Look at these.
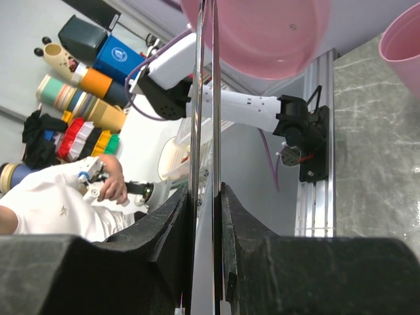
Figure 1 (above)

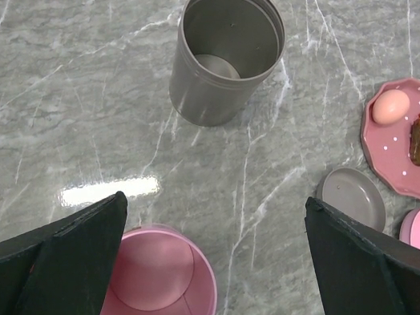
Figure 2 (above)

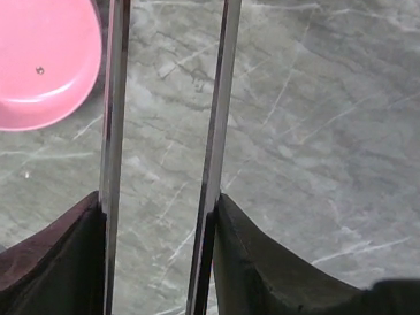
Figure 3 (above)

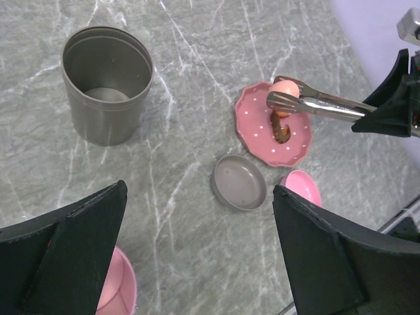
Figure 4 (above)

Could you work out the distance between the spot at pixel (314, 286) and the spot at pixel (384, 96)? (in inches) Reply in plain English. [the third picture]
A straight line from the spot at pixel (314, 286) to the spot at pixel (384, 96) would be 7.4 inches long.
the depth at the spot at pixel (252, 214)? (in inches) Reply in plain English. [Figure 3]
From the lens, the spot at pixel (252, 214) is about 11.3 inches away.
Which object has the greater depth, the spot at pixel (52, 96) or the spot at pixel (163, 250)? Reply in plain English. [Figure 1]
In terms of distance to the camera, between the spot at pixel (52, 96) and the spot at pixel (163, 250) the larger belongs to the spot at pixel (52, 96).
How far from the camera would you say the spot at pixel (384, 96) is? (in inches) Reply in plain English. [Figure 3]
Along the camera's viewing axis, the spot at pixel (384, 96) is 9.5 inches out.
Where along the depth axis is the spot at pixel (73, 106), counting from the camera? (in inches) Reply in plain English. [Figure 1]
Measured from the camera, the spot at pixel (73, 106) is 85.8 inches away.
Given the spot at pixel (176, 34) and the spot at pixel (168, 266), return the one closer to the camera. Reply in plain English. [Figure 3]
Measured from the camera, the closer of the spot at pixel (176, 34) and the spot at pixel (168, 266) is the spot at pixel (176, 34).
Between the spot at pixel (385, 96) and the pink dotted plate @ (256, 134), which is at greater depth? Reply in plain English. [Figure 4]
Of the pair the spot at pixel (385, 96) and the pink dotted plate @ (256, 134), the one farther out is the pink dotted plate @ (256, 134).
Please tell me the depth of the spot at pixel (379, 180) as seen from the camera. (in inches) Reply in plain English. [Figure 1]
The spot at pixel (379, 180) has a depth from the camera of 18.4 inches.
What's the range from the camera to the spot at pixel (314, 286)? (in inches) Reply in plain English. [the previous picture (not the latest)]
The spot at pixel (314, 286) lies at roughly 3.0 inches from the camera.
